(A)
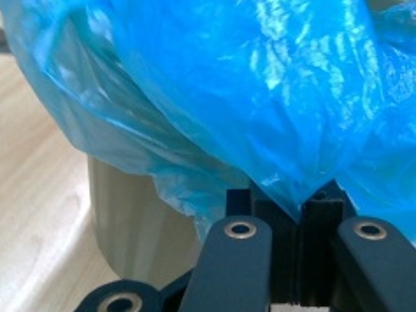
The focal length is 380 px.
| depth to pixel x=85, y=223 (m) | 0.295 |
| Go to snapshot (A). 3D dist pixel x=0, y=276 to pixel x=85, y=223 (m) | 0.061 |
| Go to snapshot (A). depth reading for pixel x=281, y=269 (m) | 0.083 |
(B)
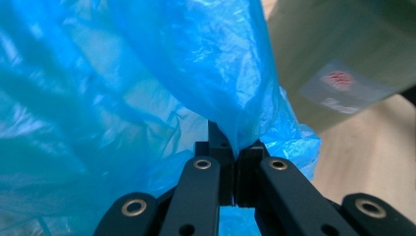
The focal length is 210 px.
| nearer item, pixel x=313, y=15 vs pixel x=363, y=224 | pixel x=363, y=224 |
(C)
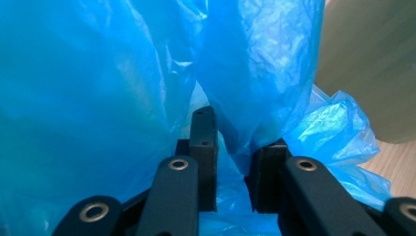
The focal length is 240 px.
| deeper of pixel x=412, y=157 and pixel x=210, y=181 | pixel x=412, y=157 |
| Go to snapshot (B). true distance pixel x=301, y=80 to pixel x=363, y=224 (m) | 0.200 |
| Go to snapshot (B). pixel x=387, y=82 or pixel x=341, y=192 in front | pixel x=387, y=82 |
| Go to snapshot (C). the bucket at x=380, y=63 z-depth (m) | 0.193 |
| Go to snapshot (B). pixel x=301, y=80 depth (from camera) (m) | 0.228 |
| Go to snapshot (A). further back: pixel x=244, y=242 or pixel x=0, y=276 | pixel x=0, y=276 |
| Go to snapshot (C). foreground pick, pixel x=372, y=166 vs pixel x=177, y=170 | pixel x=177, y=170 |
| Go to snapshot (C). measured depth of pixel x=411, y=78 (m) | 0.183 |
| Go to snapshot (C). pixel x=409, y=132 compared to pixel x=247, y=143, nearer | pixel x=247, y=143 |
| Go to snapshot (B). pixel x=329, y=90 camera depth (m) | 0.217 |
